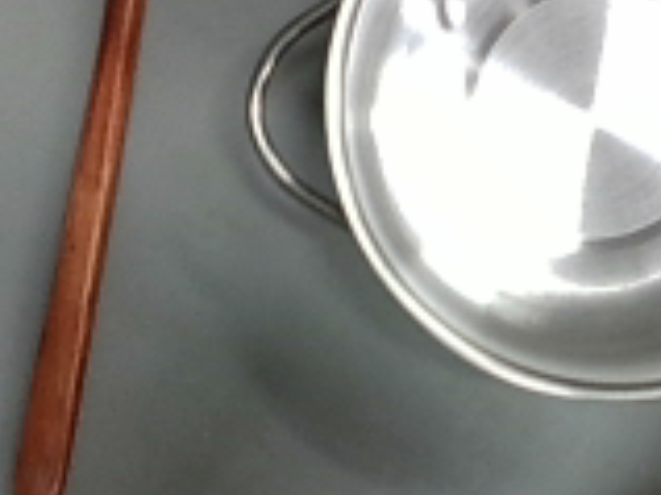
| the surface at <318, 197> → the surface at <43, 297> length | 0.074 m. |
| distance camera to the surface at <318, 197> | 0.310 m. |
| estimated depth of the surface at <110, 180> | 0.315 m. |
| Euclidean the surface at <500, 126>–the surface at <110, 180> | 0.096 m. |
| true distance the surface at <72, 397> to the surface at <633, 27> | 0.164 m. |
